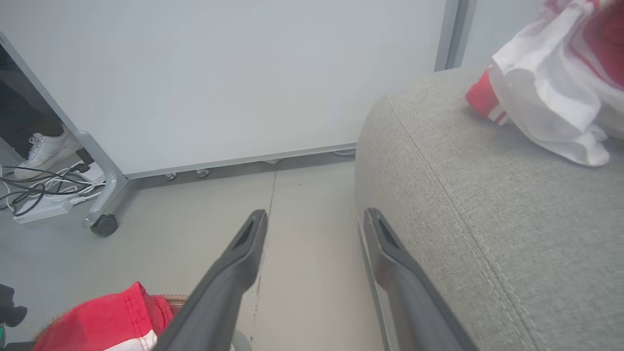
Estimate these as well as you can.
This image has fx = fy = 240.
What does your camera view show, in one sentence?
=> It shows an indoor area with a grey padded seat, a white panel on wheels, red and white cloth in two places, and cables on the floor at the left.
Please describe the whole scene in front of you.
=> My two dark gripper fingers point toward a pale floor, with a grey upholstered seat on the right that has red and white fabric lying on it. More red and white fabric is at the lower left, and a large white panel on a wheeled frame stands across the back. Beyond the panel's left edge there are tangled cables, a white power strip and someone's foot in a white shoe.
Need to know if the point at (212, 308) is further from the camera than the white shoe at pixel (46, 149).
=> no
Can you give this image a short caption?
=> Red and white fabric on a grey sofa and near the floor, seen past two dark gripper fingers.
